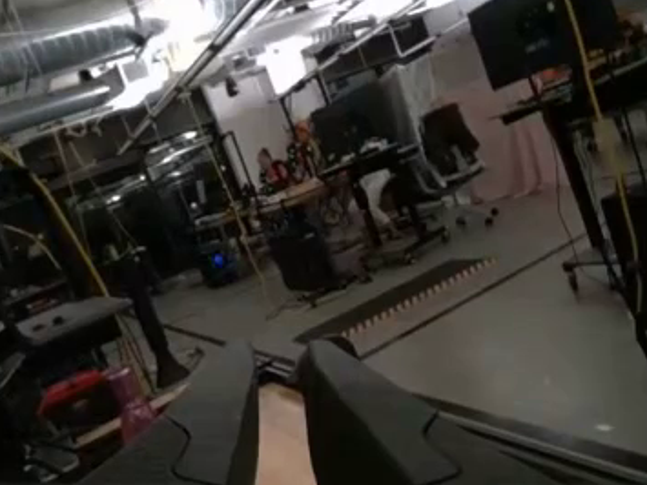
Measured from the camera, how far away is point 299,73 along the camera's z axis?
591.7cm

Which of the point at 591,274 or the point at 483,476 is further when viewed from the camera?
the point at 591,274

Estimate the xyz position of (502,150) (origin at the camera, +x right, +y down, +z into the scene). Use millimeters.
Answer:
(1573, -824, 5700)

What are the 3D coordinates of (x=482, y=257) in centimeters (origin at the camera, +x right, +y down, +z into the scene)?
(105.4, 11.0, 426.4)

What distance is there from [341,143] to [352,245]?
2.905ft

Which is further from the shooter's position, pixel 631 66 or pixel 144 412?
pixel 631 66

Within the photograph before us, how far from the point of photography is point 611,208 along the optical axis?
2.284 meters

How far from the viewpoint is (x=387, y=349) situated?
3.206m

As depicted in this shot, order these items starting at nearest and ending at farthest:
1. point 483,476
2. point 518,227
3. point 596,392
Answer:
1. point 483,476
2. point 596,392
3. point 518,227

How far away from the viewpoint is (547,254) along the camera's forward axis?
151.96 inches

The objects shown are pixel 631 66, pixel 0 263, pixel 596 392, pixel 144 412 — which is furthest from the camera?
pixel 631 66

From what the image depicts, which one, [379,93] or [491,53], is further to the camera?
[379,93]

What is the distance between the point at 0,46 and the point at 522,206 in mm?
4325

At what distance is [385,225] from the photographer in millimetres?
5247

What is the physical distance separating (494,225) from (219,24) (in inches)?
110.51

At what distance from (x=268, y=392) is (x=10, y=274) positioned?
0.582 m

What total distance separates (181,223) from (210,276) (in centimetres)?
60.9

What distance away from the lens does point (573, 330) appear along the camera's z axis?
2.691 m

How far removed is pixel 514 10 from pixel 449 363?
5.301ft

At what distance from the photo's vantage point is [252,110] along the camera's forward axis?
5.864m

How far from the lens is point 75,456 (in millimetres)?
723

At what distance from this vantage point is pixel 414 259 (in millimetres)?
4848

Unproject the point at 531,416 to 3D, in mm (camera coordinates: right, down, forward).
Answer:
(701, 601, 2150)
